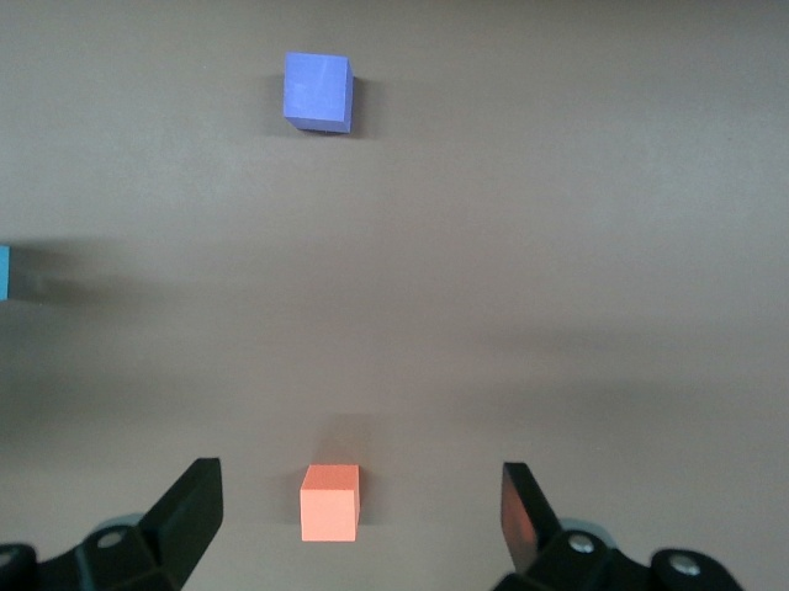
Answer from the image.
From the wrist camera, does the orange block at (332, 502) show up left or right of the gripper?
Left.
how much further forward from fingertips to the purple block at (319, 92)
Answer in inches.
About 13 in.
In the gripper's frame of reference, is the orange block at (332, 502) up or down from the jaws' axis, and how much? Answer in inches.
8 in down.
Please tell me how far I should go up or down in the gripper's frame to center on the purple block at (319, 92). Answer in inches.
9 in up.
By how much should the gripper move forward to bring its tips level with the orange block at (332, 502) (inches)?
About 14 in.
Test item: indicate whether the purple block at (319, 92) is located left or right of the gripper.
Left.
